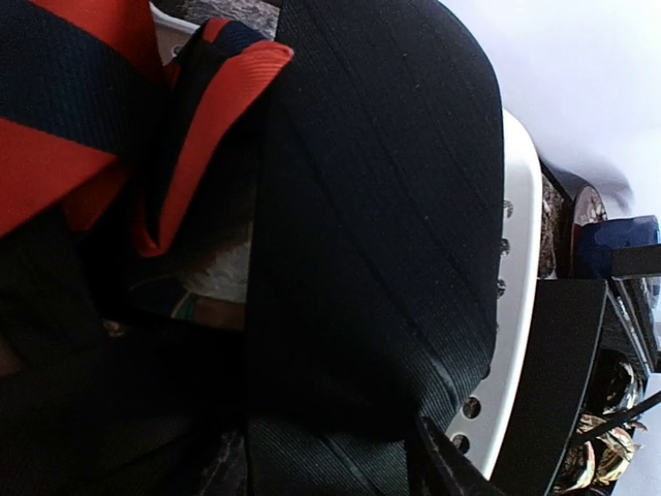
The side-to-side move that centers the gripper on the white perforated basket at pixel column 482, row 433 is 5 cm to the right.
